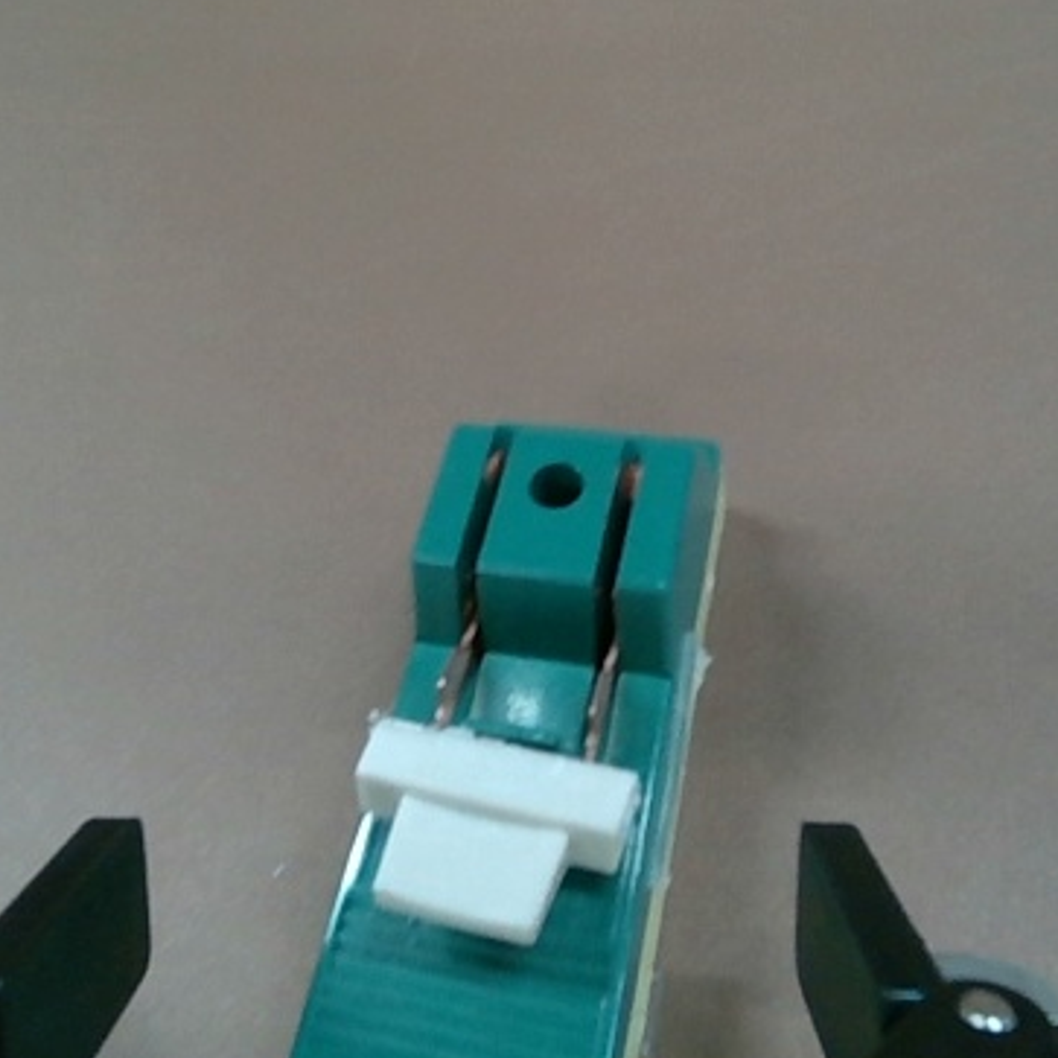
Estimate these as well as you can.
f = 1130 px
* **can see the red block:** False.
* **switch position in the image:** (470,919)
